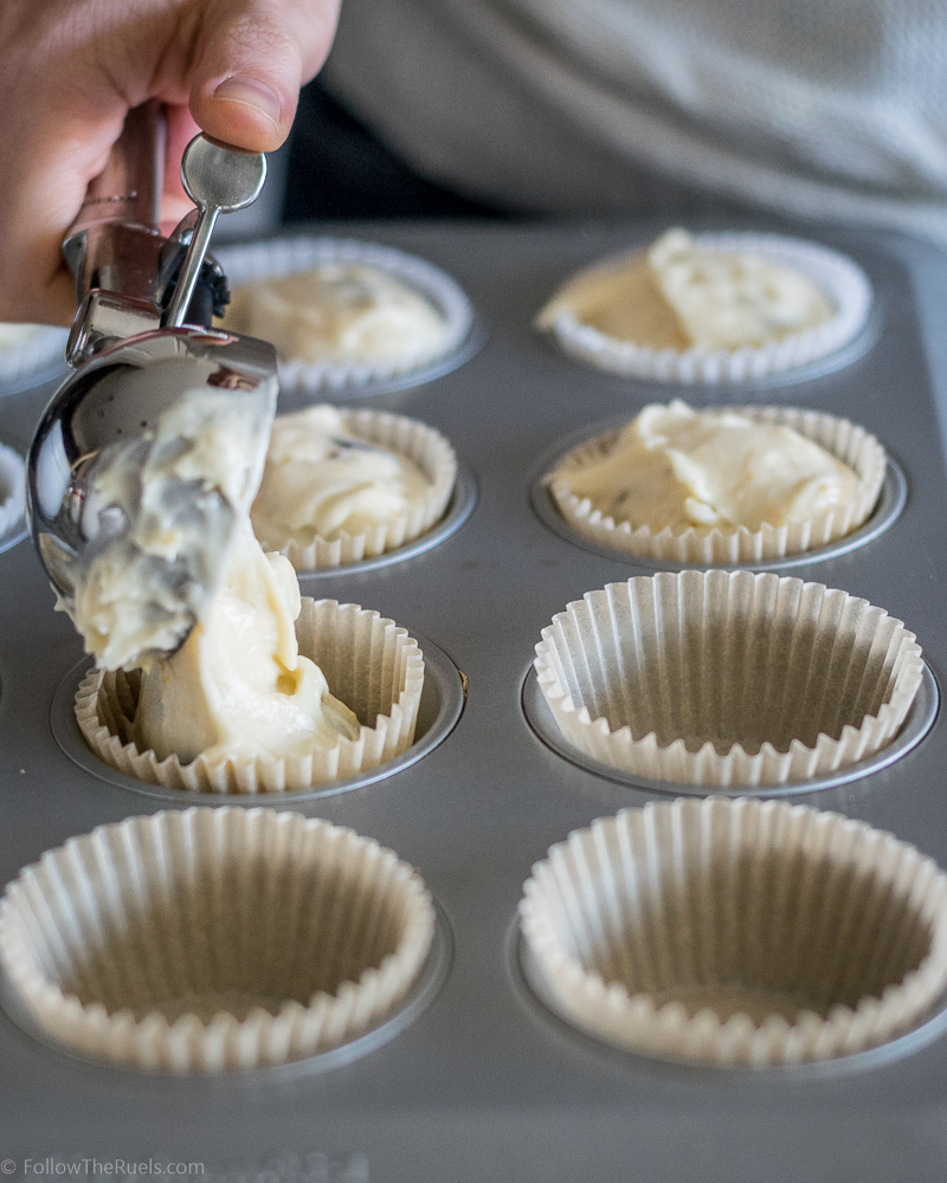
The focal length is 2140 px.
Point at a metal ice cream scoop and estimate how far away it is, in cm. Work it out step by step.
Pixel: (146, 387)
Edges: (89, 642), (160, 112)
Size in pixels = √((160 − 89)² + (642 − 112)²) = 535 px
Physical size ≈ 8.7 cm
Distance = focal length × physical size / size in pixels = 2140 × 8.7 / 535 = 34.8 cm
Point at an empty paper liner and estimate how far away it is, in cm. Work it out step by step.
Pixel: (727, 677)
Edges: (539, 673), (919, 680)
Size in pixels = √((919 − 539)² + (680 − 673)²) = 380 px
Physical size ≈ 7.0 cm
Distance = focal length × physical size / size in pixels = 2140 × 7.0 / 380 = 39.4 cm
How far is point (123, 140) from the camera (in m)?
0.418
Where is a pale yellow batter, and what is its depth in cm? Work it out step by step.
Pixel: (709, 473)
Edges: (553, 473), (856, 478)
Size in pixels = √((856 − 553)² + (478 − 473)²) = 303 px
Physical size ≈ 6.2 cm
Distance = focal length × physical size / size in pixels = 2140 × 6.2 / 303 = 43.8 cm
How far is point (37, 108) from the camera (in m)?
0.411
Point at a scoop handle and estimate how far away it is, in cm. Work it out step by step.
Pixel: (122, 213)
Edges: (105, 291), (150, 99)
Size in pixels = √((150 − 105)² + (291 − 99)²) = 197 px
Physical size ≈ 3.7 cm
Distance = focal length × physical size / size in pixels = 2140 × 3.7 / 197 = 40.2 cm
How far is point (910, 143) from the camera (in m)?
0.511
